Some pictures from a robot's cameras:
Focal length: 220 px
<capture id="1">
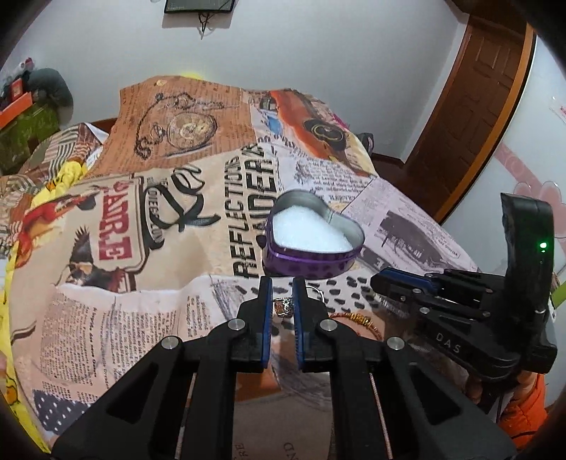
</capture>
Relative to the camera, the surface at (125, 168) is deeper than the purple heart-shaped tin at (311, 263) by seven inches.
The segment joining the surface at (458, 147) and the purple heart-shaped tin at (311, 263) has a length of seventy-eight inches.
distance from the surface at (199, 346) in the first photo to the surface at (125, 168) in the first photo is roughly eighteen inches
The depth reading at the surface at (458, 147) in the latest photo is fifty-two inches.
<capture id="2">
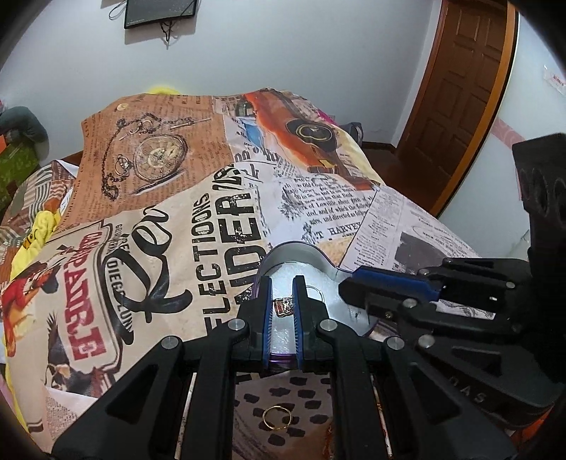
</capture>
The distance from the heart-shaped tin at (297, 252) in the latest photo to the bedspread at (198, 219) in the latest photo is four inches.
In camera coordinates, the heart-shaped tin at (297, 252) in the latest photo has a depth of seven inches.
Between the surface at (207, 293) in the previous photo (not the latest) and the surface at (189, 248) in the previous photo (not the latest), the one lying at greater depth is the surface at (189, 248) in the previous photo (not the latest).
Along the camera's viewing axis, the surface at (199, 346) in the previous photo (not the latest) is three inches out.
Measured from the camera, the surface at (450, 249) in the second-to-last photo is eleven inches away.
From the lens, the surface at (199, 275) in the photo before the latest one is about six inches away.
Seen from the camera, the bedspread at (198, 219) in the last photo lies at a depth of eight inches.
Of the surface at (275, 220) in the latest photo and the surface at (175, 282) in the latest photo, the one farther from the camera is the surface at (275, 220) in the latest photo.
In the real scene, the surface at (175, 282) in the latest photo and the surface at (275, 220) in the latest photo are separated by five inches, point to point.
